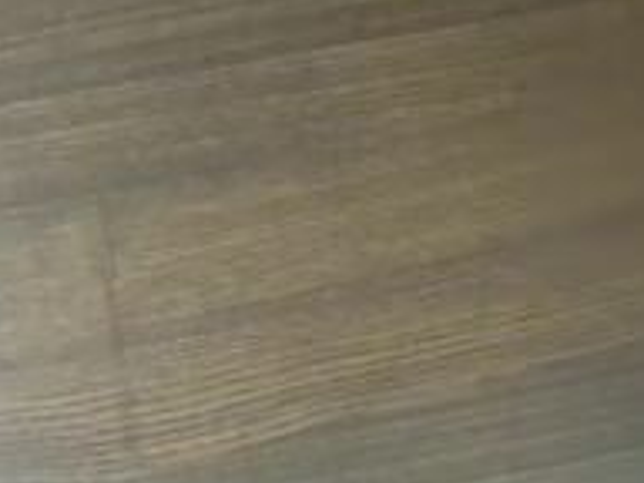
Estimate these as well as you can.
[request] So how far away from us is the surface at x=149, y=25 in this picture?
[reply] Roughly 0.424 m.
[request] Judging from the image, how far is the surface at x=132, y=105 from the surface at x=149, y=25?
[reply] Looks like 0.033 m.
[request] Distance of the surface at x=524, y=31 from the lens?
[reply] About 0.433 m.
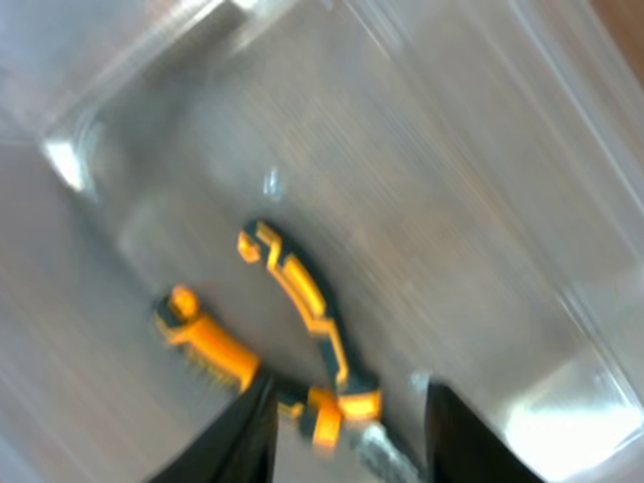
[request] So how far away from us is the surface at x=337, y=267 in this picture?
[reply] Roughly 0.211 m.
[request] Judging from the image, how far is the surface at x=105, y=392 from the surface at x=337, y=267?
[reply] Looks like 0.137 m.
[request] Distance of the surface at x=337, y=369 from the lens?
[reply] About 0.199 m.
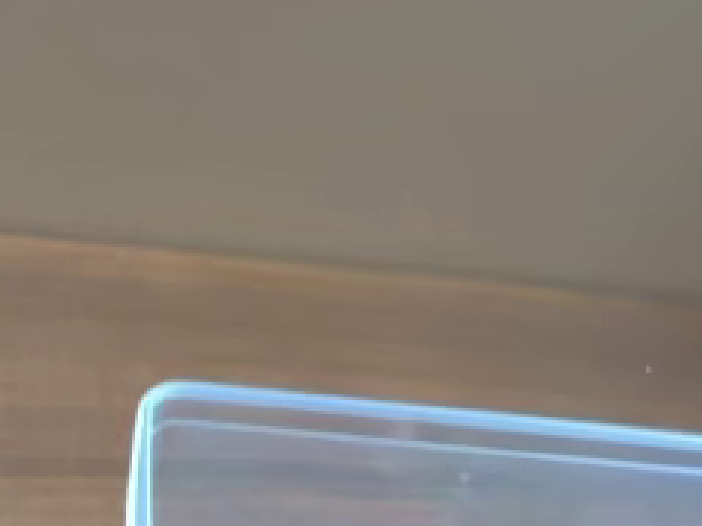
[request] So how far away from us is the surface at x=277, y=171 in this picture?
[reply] Roughly 0.658 m.
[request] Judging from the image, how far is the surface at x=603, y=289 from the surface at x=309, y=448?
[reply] Looks like 0.464 m.
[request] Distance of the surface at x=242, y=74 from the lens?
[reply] About 0.614 m.
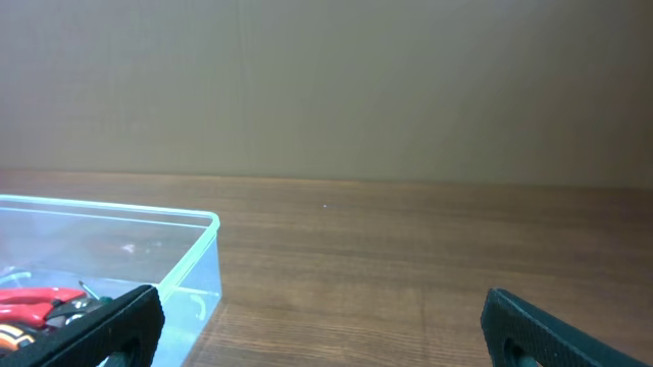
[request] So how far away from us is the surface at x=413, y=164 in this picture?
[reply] Roughly 0.617 m.
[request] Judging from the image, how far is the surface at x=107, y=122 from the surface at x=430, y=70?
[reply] Looks like 0.613 m.
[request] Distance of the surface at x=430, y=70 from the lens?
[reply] About 0.544 m.
